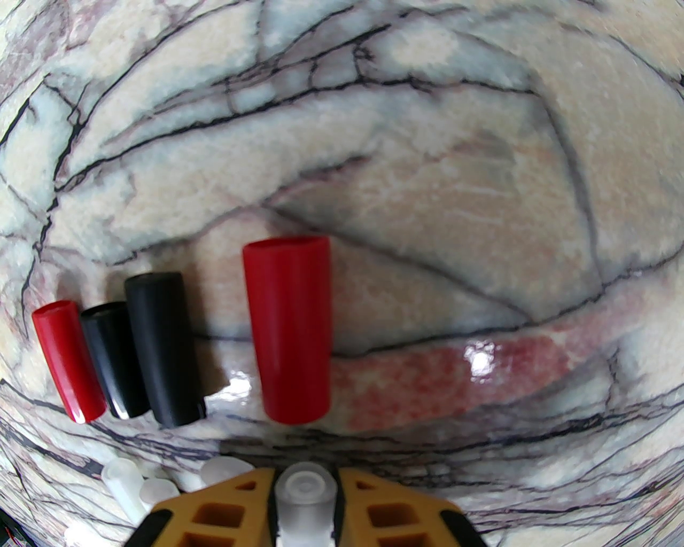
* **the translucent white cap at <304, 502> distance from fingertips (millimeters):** 15
